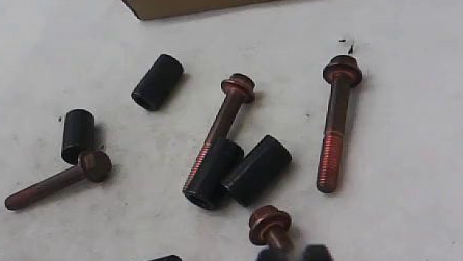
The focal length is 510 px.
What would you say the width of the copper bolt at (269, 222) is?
17 mm.
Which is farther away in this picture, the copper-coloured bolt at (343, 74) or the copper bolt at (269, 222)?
The copper-coloured bolt.
